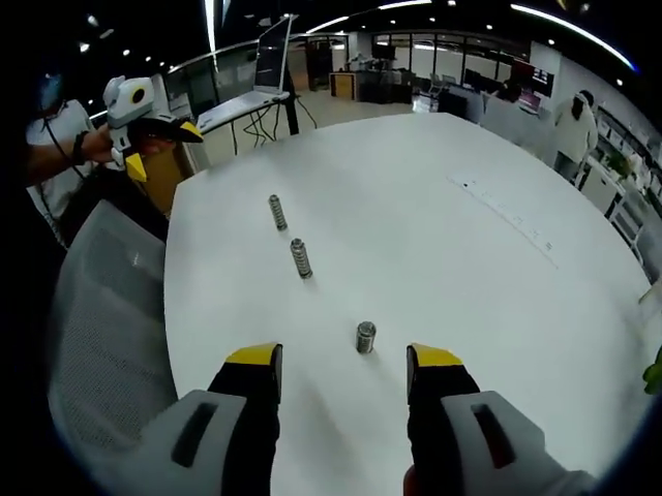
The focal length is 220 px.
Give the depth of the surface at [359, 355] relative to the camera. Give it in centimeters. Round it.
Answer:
20 centimeters
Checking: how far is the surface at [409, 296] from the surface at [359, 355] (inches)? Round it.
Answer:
4 inches
